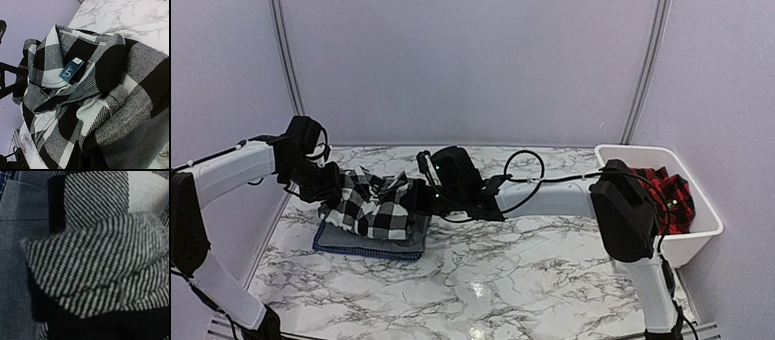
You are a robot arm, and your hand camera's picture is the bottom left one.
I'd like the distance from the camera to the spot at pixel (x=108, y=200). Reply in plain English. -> The depth of the spot at pixel (x=108, y=200) is 7.9cm.
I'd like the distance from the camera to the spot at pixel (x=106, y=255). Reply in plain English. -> The depth of the spot at pixel (x=106, y=255) is 6.7cm.
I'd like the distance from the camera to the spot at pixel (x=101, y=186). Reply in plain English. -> The depth of the spot at pixel (x=101, y=186) is 8.0cm.
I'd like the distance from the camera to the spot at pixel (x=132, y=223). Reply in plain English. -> The depth of the spot at pixel (x=132, y=223) is 7.0cm.
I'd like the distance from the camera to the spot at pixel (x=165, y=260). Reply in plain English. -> The depth of the spot at pixel (x=165, y=260) is 7.1cm.
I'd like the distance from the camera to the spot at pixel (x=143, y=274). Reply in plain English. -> The depth of the spot at pixel (x=143, y=274) is 6.8cm.
